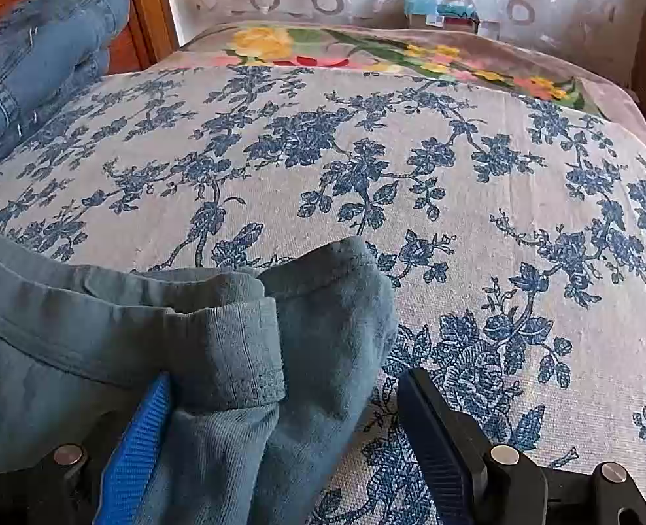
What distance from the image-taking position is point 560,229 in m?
0.167

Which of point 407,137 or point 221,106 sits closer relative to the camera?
point 407,137

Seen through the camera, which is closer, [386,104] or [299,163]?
[299,163]

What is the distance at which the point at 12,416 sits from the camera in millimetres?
102

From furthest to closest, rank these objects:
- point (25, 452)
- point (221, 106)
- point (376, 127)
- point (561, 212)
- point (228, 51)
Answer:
point (228, 51) → point (221, 106) → point (376, 127) → point (561, 212) → point (25, 452)

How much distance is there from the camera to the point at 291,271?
0.410 ft

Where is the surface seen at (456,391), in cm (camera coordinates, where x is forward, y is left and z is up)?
(12.2, -4.4, -4.1)

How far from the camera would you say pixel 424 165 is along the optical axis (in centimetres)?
19.9

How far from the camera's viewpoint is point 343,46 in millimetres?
1031

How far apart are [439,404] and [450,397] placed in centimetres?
3.3

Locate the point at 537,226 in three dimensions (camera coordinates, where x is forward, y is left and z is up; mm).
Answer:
(169, -100, 17)

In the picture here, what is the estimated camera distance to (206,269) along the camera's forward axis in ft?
0.521

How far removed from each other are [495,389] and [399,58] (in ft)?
3.412

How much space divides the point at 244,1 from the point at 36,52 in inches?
75.72

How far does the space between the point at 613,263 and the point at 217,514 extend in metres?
0.186

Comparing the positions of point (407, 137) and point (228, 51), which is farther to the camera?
point (228, 51)

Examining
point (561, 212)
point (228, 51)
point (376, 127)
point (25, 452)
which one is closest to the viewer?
point (25, 452)

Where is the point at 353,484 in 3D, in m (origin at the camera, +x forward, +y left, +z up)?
(0.104, -0.010, -0.064)

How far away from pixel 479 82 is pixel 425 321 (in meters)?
0.946

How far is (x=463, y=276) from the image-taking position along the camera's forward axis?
0.499 feet

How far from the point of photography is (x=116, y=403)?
0.108 metres

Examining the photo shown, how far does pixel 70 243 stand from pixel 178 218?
6.1 cm

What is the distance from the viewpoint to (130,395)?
110 mm
